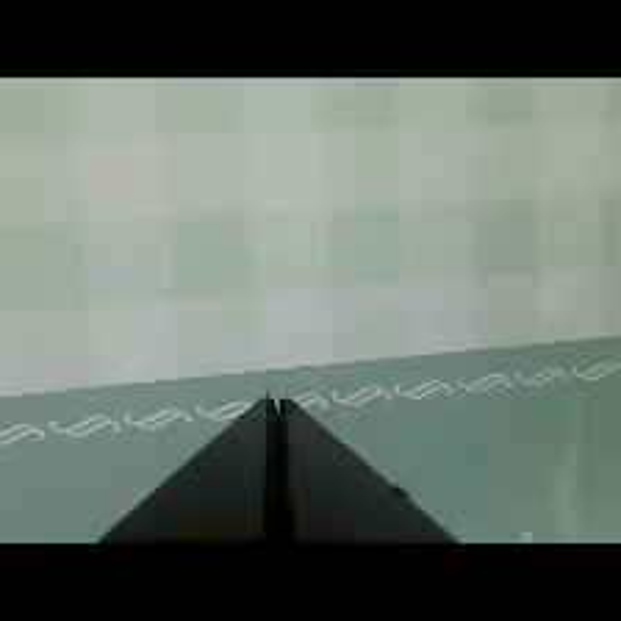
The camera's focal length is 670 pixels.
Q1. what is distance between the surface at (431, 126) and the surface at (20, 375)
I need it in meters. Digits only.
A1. 0.24

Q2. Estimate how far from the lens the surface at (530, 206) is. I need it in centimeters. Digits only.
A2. 35

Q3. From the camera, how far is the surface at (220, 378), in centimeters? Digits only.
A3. 33

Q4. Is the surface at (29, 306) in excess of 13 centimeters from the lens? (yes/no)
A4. Yes

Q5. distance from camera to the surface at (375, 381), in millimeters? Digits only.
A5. 347

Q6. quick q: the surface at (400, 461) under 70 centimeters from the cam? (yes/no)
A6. Yes

